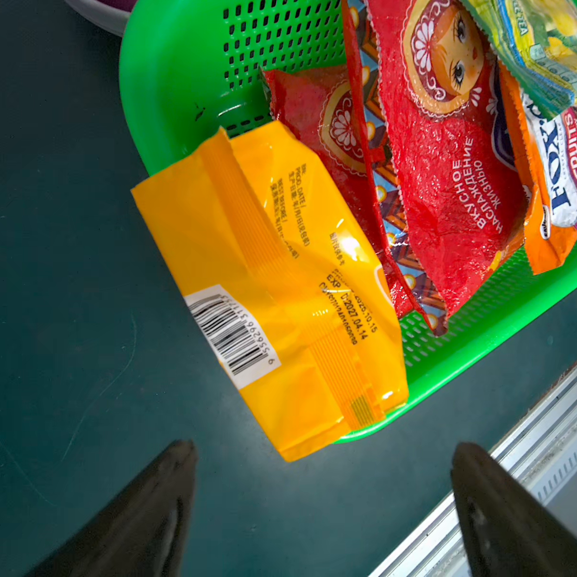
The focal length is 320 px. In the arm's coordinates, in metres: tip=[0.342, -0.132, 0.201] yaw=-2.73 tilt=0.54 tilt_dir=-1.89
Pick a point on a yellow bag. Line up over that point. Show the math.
Yellow bag: pixel (270, 259)
Going straight down, the gripper lands at: (287, 401)
Offset right in the picture ≈ -0.007 m
Offset up in the picture ≈ 0.056 m
Picture right, in the arm's axes = (cos(yaw), sin(yaw)) = (cos(-2.73), sin(-2.73)) = (-0.916, -0.400)
Picture up, in the arm's axes = (-sin(yaw), cos(yaw)) = (0.400, -0.916)
Move = offset right × picture right + offset up × picture up = -0.007 × (-0.916, -0.400) + 0.056 × (0.400, -0.916) = (0.029, -0.048) m
Target = tip + move = (0.342, -0.132) + (0.029, -0.048) = (0.371, -0.180) m
Distance to move = √(0.029² + (-0.048)²) = 0.056 m
Lined up before the move (within 0.02 m)? 0.056 ≥ 0.02, so no
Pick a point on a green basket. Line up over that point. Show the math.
Green basket: pixel (196, 46)
Going straight down, the gripper lands at: (287, 401)
Offset right in the picture ≈ -0.030 m
Offset up in the picture ≈ 0.166 m
Picture right, in the arm's axes = (cos(yaw), sin(yaw)) = (cos(-2.73), sin(-2.73)) = (-0.916, -0.400)
Picture up, in the arm's axes = (-sin(yaw), cos(yaw)) = (0.400, -0.916)
Move = offset right × picture right + offset up × picture up = -0.030 × (-0.916, -0.400) + 0.166 × (0.400, -0.916) = (0.094, -0.140) m
Target = tip + move = (0.342, -0.132) + (0.094, -0.140) = (0.436, -0.272) m
Distance to move = √(0.094² + (-0.140)²) = 0.169 m
Lined up before the move (within 0.02 m)? 0.169 ≥ 0.02, so no
